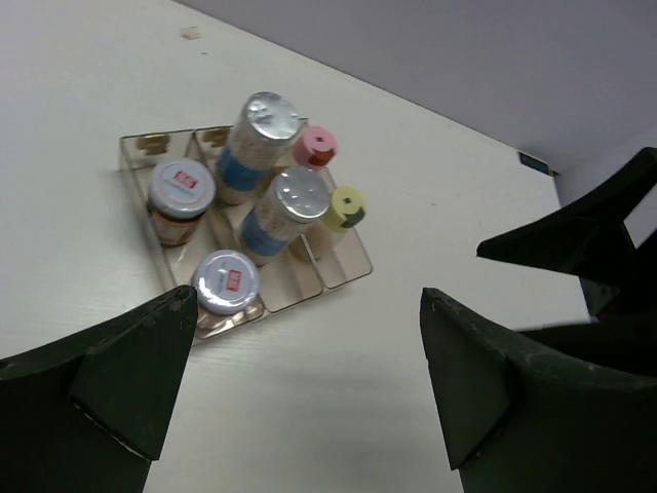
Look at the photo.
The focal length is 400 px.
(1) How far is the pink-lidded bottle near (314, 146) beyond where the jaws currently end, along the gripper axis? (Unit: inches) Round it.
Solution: 12 inches
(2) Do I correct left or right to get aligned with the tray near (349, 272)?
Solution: right
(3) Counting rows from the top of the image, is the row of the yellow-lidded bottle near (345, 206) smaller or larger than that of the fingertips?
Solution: smaller
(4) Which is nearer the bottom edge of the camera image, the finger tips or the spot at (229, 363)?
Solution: the spot at (229, 363)
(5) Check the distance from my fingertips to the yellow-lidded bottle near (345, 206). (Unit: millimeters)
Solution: 317 millimeters
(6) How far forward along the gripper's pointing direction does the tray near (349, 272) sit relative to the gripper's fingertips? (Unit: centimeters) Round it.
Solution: 25 centimeters
